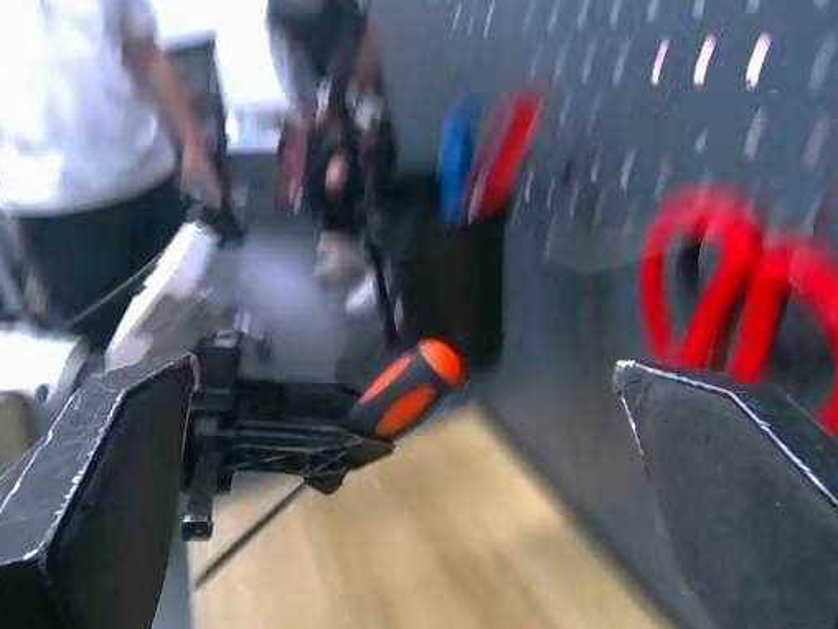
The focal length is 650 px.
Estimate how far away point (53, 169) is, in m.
1.242
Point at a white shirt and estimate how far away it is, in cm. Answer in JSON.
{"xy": [32, 5], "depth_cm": 115.1}
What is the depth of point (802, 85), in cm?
21.0
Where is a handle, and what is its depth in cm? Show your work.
Location: (418, 382)
Edges: (361, 433), (452, 352)
Size in pixels = √((452 - 361)² + (433 - 352)²) = 122 px
Physical size ≈ 5.5 cm
Depth = focal length · physical size / size in pixels = 650 · 5.5 / 122 = 29.3 cm
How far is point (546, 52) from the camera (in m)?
0.345
